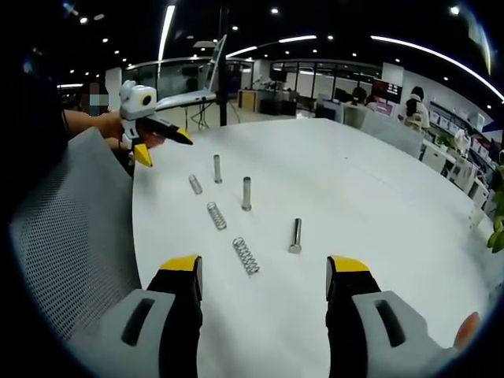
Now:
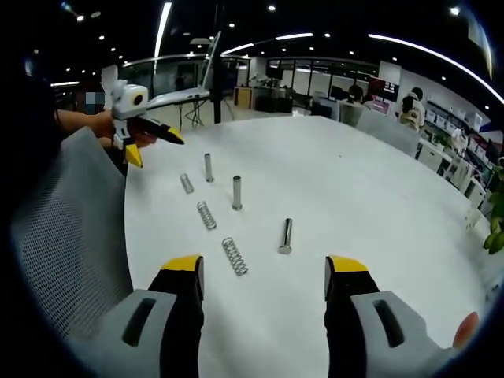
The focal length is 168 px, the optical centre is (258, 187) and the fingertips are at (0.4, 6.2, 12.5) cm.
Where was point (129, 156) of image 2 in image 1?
[138, 155]
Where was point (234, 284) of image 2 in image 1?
[244, 284]
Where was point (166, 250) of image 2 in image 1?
[175, 249]
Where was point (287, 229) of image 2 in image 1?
[297, 229]
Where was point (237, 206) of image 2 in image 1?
[246, 207]
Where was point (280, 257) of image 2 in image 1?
[290, 257]
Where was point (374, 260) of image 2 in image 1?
[378, 261]
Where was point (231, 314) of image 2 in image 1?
[240, 313]
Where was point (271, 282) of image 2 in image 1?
[281, 281]
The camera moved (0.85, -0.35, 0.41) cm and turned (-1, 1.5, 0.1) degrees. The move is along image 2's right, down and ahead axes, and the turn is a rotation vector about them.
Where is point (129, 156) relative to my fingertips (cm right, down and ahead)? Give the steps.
In image 1: (138, 155)
Lens distortion: too large to triangulate
Depth ≈ 21.4 cm
Right of the camera ≈ -21.5 cm
Down from the camera ≈ -5.1 cm
From the fingertips = (right, down, depth) − fingertips = (-21.5, -5.1, 21.4) − (0.4, 6.2, 12.5) = (-21.9, -11.3, 8.9) cm
Between the fingers? no
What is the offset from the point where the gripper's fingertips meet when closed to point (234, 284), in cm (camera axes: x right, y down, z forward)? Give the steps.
In image 1: (244, 284)
Lens distortion: too large to triangulate
Depth ≈ 16.8 cm
Right of the camera ≈ -2.8 cm
Down from the camera ≈ 11.2 cm
From the fingertips = (right, down, depth) − fingertips = (-2.8, 11.2, 16.8) − (0.4, 6.2, 12.5) = (-3.2, 5.0, 4.3) cm
Between the fingers? no
